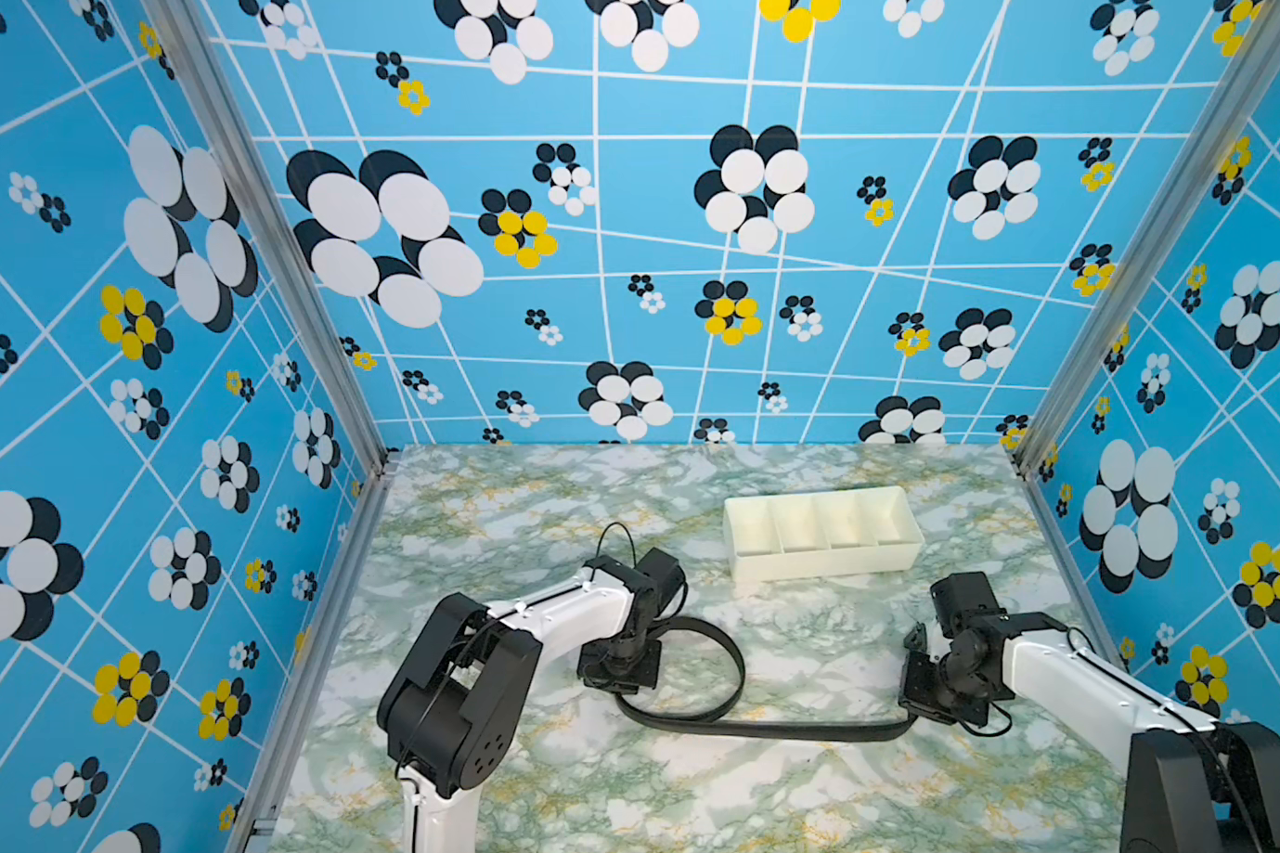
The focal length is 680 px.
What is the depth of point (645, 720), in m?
0.908
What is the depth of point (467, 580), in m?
1.067
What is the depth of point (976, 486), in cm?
118.8
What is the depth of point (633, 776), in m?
0.878
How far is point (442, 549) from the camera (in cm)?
110.3
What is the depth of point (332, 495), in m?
1.155
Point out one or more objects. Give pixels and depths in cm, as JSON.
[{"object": "white compartment storage tray", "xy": [833, 532], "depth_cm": 111.9}]
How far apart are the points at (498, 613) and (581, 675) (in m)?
0.316
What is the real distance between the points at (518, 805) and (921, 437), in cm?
91.0
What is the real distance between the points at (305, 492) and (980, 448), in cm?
115.1
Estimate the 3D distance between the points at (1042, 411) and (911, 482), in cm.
25.2
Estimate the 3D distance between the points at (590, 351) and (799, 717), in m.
0.649
